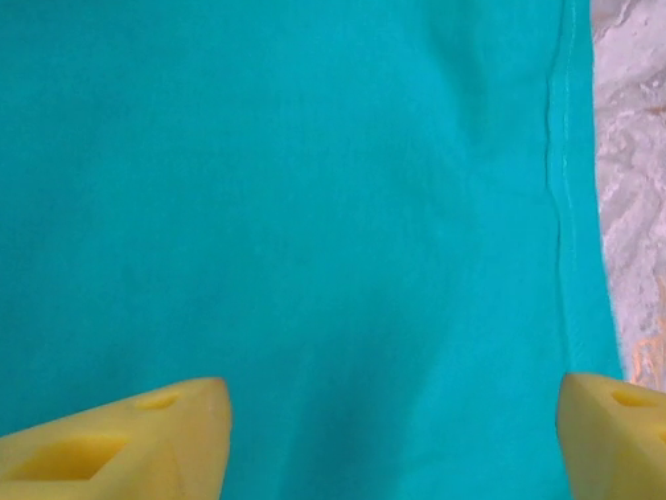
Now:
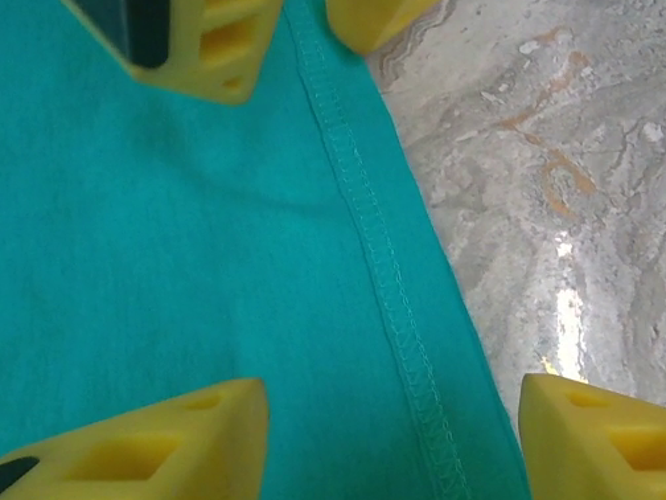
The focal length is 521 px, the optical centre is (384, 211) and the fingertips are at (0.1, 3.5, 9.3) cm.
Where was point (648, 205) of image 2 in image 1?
out of view
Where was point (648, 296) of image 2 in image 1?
out of view
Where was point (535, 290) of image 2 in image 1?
[658, 228]
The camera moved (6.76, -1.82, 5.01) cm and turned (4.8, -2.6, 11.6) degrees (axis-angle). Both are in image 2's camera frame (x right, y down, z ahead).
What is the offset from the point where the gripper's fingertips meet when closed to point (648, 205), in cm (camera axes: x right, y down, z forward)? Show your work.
Match in image 1: out of view, so can't triangulate
Depth by eye ~ 13.3 cm
Right of the camera = (x - centre x) * depth / focal length = (648 - 384) * 13.3 / 521 = 6.7 cm
Down from the camera = (y - centre y) * depth / focal length = (205 - 211) * 13.3 / 521 = -0.2 cm
Offset = (right, down, depth) - fingertips = (6.7, -0.2, 13.3) - (0.1, 3.5, 9.3) = (6.6, -3.7, 4.0) cm
If I closed now, would that point be between the fingertips? no
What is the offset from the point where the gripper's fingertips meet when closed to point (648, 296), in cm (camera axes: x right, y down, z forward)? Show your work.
Match in image 1: out of view, so can't triangulate
Depth by eye ~ 12.5 cm
Right of the camera = (x - centre x) * depth / focal length = (648 - 384) * 12.5 / 521 = 6.3 cm
Down from the camera = (y - centre y) * depth / focal length = (296 - 211) * 12.5 / 521 = 2.0 cm
Offset = (right, down, depth) - fingertips = (6.3, 2.0, 12.5) - (0.1, 3.5, 9.3) = (6.2, -1.5, 3.2) cm
If I closed now, would that point be between the fingertips? no
